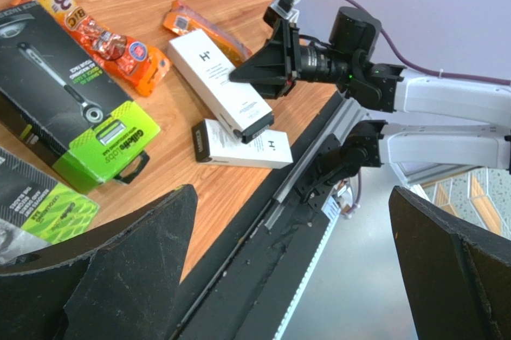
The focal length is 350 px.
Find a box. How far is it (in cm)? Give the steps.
Pixel: (18, 64)
Endpoints: (13, 132), (84, 51)
Size in the image = √((84 − 13)² + (132 − 51)²) = 108 px
Actual size ≈ 10.8 cm
Distance from the camera = focal length × actual size ÷ size in the image = 350 × 10.8 ÷ 108 = 35.0 cm
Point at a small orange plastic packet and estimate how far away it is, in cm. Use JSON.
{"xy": [183, 21], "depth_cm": 55.0}
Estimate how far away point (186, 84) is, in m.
0.54
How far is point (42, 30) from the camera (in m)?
0.35
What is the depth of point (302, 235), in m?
0.60
